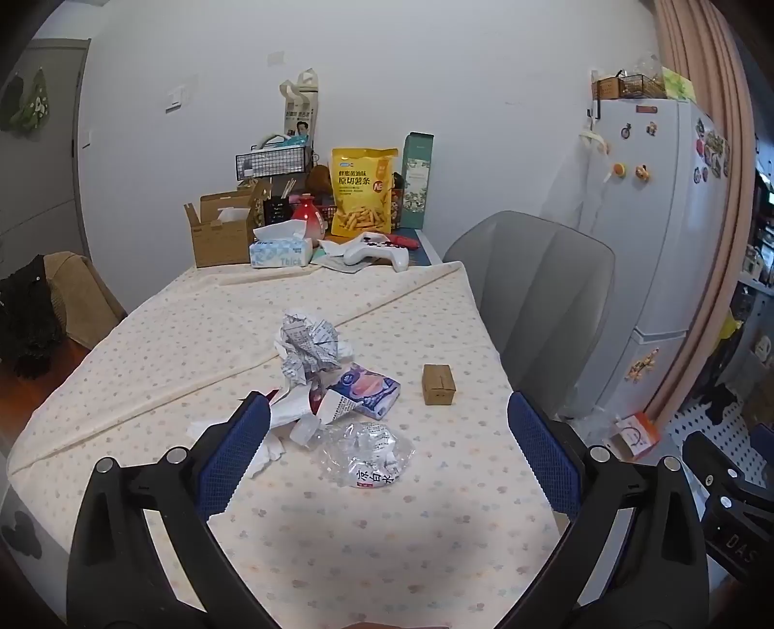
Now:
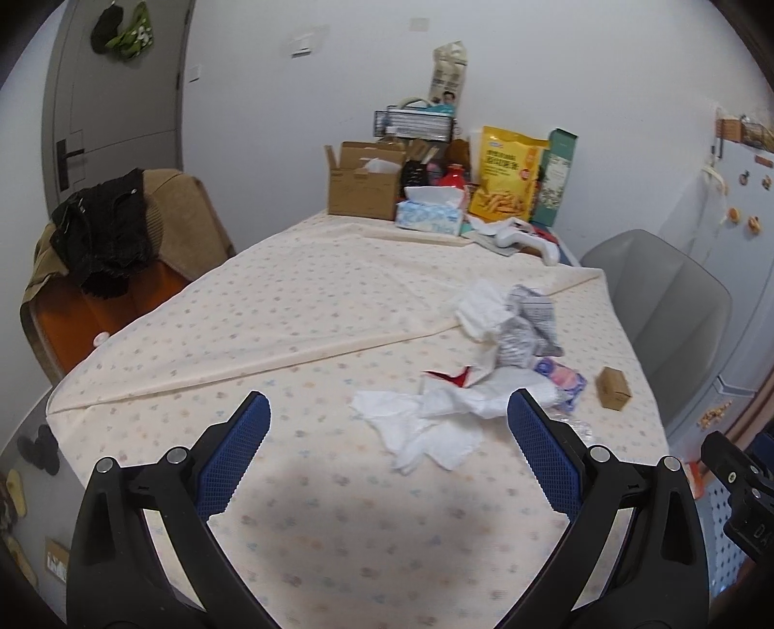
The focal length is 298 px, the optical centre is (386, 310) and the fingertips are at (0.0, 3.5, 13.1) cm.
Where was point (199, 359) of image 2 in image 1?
[93, 415]
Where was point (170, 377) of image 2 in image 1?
[76, 431]
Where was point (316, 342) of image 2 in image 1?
[166, 389]
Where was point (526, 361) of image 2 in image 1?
[302, 378]
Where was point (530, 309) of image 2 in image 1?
[292, 334]
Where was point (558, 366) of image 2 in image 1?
[366, 374]
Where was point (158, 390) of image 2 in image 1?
[71, 442]
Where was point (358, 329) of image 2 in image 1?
[198, 373]
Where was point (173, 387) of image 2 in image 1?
[79, 439]
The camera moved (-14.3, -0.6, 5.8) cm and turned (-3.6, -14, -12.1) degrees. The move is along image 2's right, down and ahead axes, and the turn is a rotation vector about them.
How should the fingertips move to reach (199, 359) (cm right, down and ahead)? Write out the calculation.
Match in image 1: (93, 415)
Lens distortion: too large to triangulate
Depth ≈ 25.3 cm
Right of the camera ≈ -18.8 cm
Down from the camera ≈ 5.0 cm
Offset = (right, down, depth) - fingertips = (-18.8, 5.0, 25.3) - (0.0, 3.5, 13.1) = (-18.8, 1.5, 12.2) cm
Would closing now pinch that exact spot? no
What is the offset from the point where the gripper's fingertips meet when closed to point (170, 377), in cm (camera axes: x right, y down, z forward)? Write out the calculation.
Match in image 1: (76, 431)
Lens distortion: too large to triangulate
Depth ≈ 22.2 cm
Right of the camera ≈ -20.5 cm
Down from the camera ≈ 6.4 cm
Offset = (right, down, depth) - fingertips = (-20.5, 6.4, 22.2) - (0.0, 3.5, 13.1) = (-20.5, 2.9, 9.1) cm
Would closing now pinch that exact spot? no
